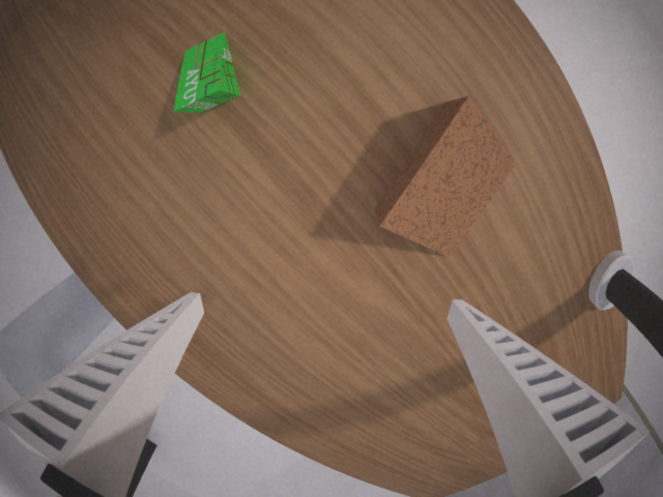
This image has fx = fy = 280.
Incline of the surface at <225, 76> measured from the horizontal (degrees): 89 degrees
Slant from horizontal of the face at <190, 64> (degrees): 33 degrees
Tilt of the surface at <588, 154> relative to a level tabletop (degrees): 0 degrees
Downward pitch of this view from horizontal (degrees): 66 degrees
